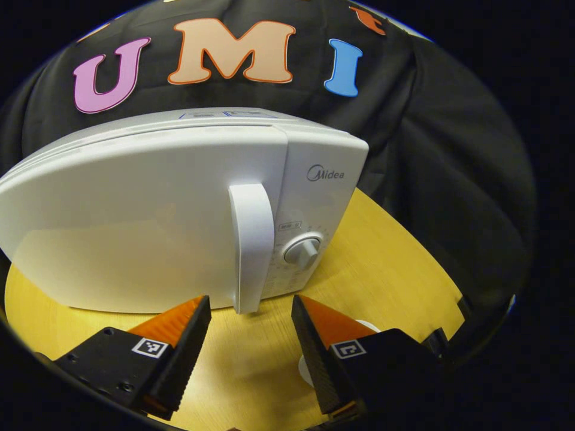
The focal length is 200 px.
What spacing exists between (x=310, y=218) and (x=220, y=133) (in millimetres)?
100

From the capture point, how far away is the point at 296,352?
7.28 inches

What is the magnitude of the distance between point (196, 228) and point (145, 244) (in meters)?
0.043

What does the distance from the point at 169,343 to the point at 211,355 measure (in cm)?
17.2

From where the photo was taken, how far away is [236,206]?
0.102m

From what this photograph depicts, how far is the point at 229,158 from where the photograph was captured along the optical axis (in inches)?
3.64

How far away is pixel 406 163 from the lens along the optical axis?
66.5 centimetres

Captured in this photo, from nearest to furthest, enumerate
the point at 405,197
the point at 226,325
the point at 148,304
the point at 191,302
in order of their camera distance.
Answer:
the point at 191,302, the point at 148,304, the point at 226,325, the point at 405,197

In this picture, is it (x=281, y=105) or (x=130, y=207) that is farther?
(x=281, y=105)

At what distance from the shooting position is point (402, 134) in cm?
63.1

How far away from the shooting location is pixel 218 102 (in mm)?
416

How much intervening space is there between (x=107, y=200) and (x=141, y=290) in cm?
12.1

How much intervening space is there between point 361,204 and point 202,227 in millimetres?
488

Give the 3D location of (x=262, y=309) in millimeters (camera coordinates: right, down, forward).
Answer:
(-29, 148, 233)

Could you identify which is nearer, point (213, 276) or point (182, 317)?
point (182, 317)

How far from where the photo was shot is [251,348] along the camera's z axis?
0.181 meters

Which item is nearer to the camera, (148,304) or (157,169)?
(157,169)

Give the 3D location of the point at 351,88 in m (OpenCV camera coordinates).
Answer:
(0.245, -0.486, 0.490)

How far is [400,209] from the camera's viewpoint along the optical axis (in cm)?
75.3

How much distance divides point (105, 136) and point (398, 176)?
89.9cm

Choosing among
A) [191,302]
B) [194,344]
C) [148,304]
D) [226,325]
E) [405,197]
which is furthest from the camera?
[405,197]

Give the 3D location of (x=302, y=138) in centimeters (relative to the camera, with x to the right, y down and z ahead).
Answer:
(1.0, -5.1, 10.4)

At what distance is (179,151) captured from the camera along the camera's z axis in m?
0.078
